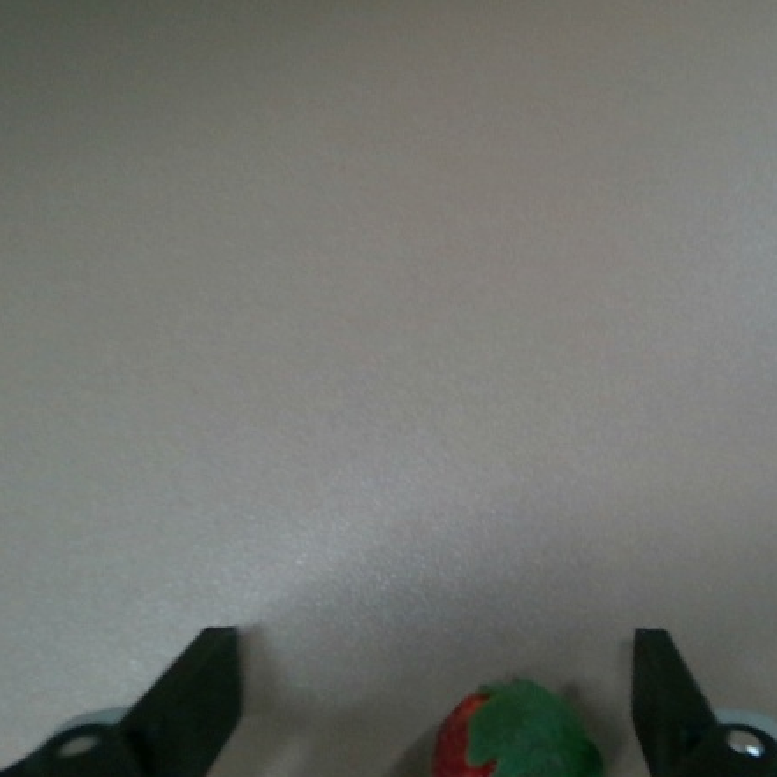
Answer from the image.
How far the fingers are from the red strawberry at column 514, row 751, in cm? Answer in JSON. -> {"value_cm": 3.7}
